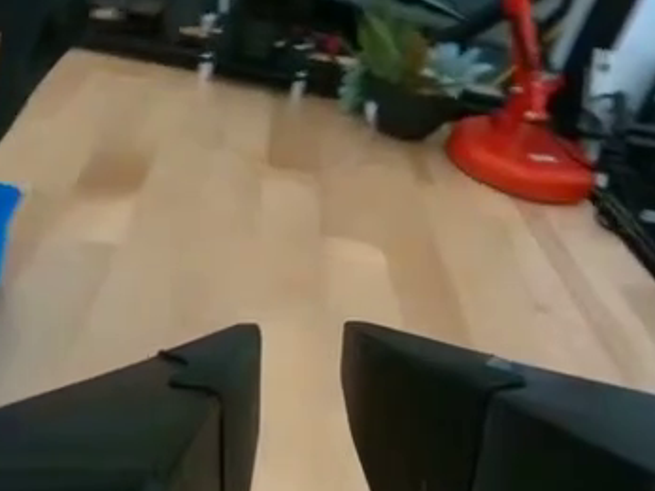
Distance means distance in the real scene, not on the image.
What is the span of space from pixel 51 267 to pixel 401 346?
307 millimetres

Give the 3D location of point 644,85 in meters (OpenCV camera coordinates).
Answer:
(0.340, -0.173, 0.714)

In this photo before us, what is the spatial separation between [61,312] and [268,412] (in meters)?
0.12

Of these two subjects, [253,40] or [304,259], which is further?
[253,40]

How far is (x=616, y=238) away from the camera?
1.820ft

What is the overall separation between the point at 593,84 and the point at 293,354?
51.0 centimetres

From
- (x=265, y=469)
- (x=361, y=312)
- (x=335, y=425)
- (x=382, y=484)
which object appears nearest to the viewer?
(x=382, y=484)

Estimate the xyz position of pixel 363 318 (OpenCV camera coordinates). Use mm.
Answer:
(20, 44, 377)

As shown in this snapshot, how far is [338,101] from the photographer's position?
2.244ft

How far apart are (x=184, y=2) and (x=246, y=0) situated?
0.42 m

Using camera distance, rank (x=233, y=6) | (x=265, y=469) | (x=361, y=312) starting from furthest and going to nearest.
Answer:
(x=233, y=6) > (x=361, y=312) > (x=265, y=469)

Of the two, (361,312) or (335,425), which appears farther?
(361,312)

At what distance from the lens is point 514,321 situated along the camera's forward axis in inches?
16.27

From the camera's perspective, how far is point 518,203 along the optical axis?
0.57 m

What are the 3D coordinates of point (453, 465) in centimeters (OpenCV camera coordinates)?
(1.4, 2.5, 7.1)

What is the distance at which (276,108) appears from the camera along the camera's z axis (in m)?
0.63

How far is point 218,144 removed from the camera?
0.53 metres

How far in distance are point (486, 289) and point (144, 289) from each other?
233 millimetres

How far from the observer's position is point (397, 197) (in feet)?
1.72

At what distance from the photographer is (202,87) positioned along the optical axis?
631mm

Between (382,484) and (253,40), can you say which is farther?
(253,40)

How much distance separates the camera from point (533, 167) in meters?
0.58

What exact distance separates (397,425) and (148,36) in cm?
68.2
